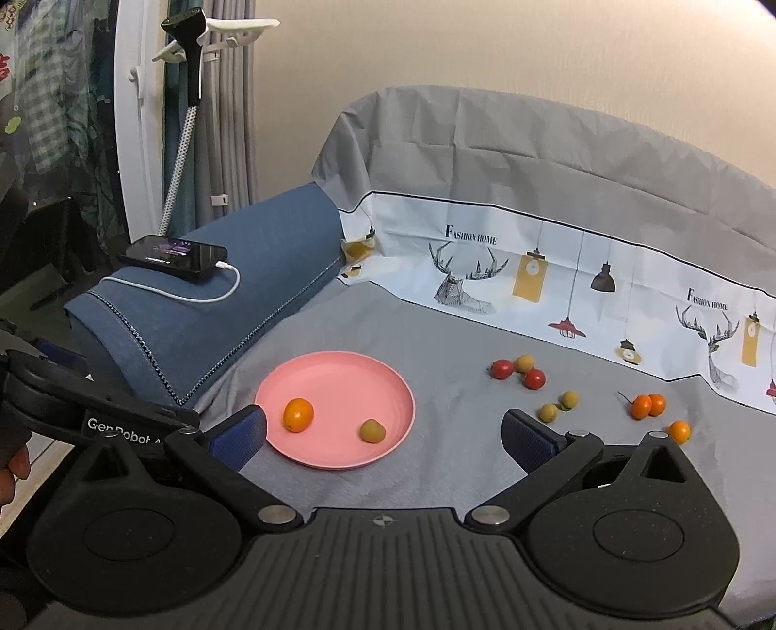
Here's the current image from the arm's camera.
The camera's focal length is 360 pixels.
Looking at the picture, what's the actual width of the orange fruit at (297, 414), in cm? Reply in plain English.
In reality, the orange fruit at (297, 414) is 3.7 cm wide.
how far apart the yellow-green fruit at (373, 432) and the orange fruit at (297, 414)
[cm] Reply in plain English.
The yellow-green fruit at (373, 432) and the orange fruit at (297, 414) sit about 9.1 cm from each other.
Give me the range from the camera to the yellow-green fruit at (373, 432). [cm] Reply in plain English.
Along the camera's viewing axis, the yellow-green fruit at (373, 432) is 40.8 cm out.
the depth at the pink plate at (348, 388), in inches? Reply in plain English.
In this image, the depth of the pink plate at (348, 388) is roughly 19.1 in.
